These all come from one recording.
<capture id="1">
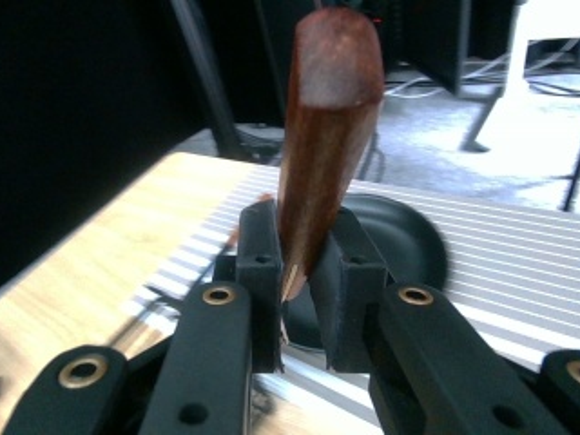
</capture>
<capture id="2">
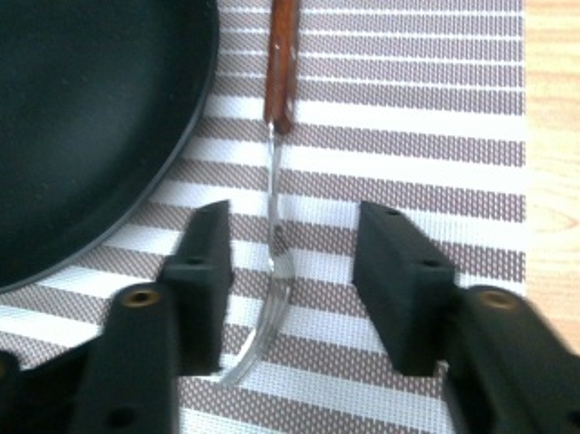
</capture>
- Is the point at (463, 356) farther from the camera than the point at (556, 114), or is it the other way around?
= point at (556, 114)
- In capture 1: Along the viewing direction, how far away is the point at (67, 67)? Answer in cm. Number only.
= 107.5
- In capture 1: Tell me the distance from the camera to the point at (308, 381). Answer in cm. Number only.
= 34.7
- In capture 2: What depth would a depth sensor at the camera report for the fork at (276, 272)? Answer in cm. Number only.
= 15.9
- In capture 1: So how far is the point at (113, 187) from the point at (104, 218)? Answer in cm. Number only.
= 76.5
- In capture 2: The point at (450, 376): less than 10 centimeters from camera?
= yes
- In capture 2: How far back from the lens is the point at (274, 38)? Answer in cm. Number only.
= 17.7
